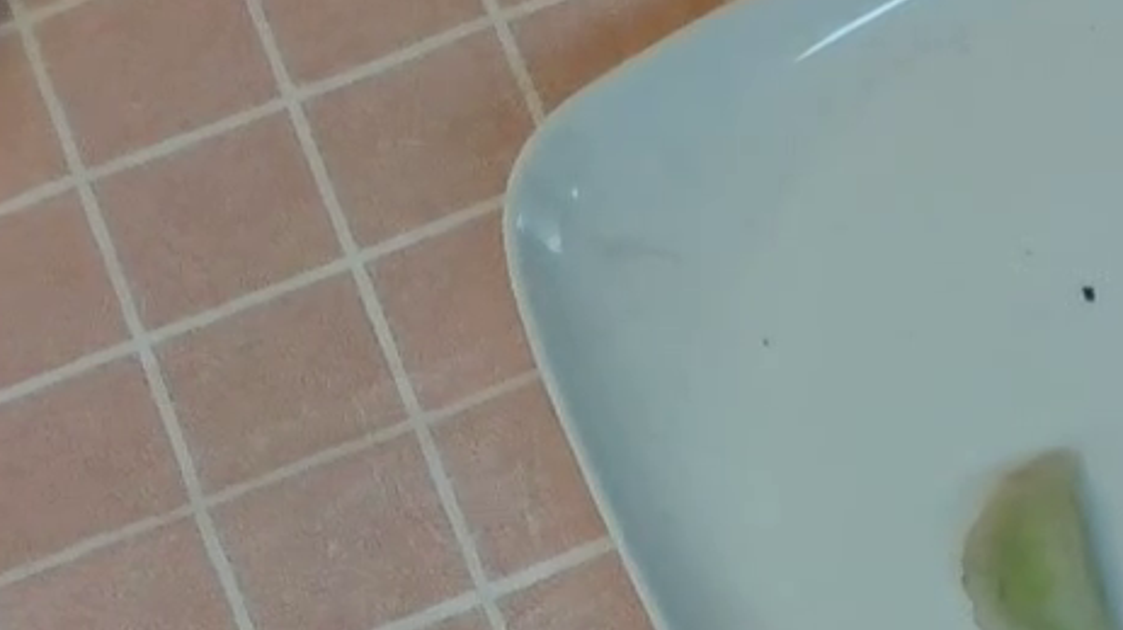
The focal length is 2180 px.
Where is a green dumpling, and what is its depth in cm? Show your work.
Pixel: (1027, 568)
Endpoints: (970, 604), (1099, 570)
Span in the image = sqrt((1099 - 970)**2 + (604 - 570)**2) = 133 px
Physical span ~ 2.6 cm
Distance = focal length * physical span / span in the image = 2180 * 2.6 / 133 = 42.6 cm
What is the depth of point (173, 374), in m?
0.454
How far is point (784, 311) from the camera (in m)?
0.445
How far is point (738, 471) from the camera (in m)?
0.438
